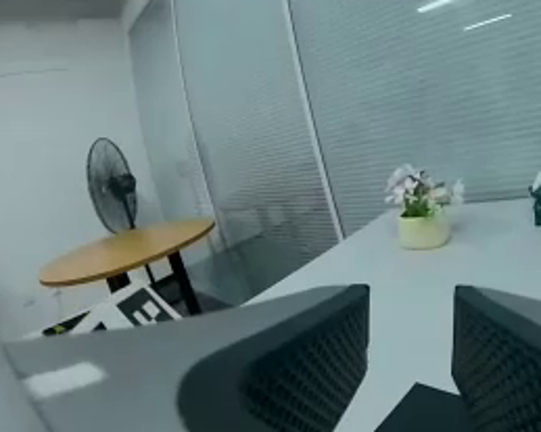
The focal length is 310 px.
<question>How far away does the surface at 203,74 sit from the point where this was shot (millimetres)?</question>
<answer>Approximately 1777mm.</answer>
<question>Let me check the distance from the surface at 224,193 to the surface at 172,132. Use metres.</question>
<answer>Around 0.723m.</answer>
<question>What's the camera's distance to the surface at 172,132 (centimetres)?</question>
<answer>Estimated at 235.1cm.</answer>
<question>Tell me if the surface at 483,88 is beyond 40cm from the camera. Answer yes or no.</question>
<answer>Yes.</answer>
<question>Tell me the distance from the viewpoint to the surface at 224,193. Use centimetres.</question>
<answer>The surface at 224,193 sits about 198.3cm away.</answer>
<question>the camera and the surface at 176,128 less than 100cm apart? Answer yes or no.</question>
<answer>No.</answer>
